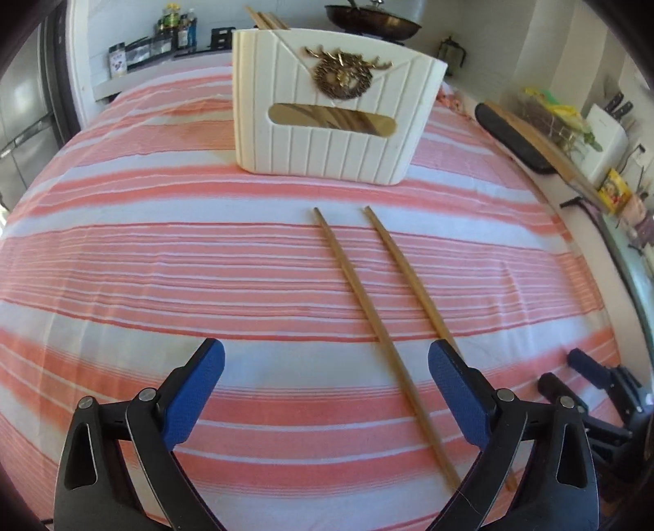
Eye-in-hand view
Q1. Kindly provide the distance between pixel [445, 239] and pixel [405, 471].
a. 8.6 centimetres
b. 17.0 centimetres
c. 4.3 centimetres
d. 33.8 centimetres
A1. b. 17.0 centimetres

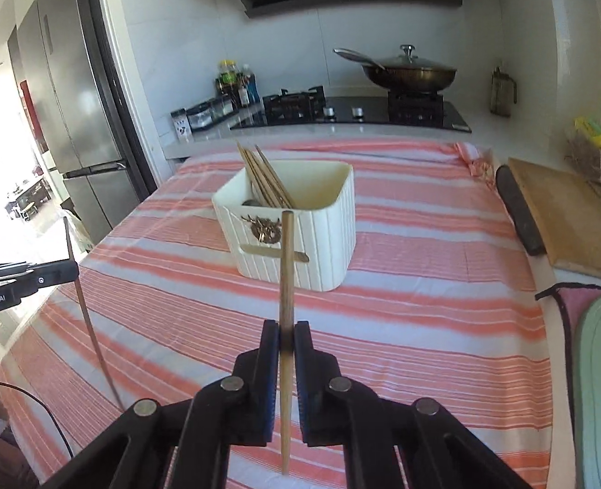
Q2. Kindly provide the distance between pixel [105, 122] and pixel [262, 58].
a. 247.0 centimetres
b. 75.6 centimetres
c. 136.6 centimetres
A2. b. 75.6 centimetres

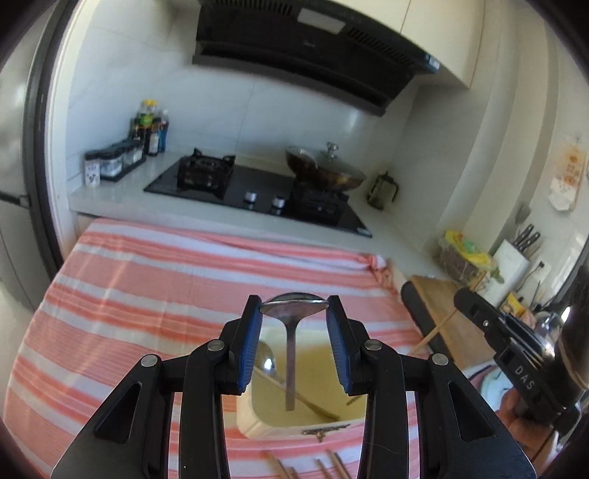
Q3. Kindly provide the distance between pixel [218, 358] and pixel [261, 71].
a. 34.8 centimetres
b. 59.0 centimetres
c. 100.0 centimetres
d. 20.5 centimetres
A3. c. 100.0 centimetres

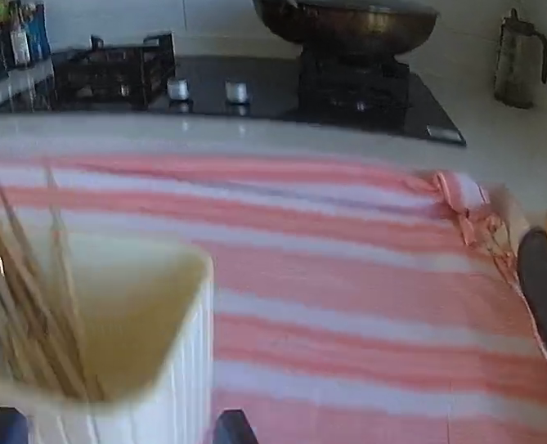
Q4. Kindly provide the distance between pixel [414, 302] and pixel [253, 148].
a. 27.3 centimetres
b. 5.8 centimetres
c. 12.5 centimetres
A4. a. 27.3 centimetres

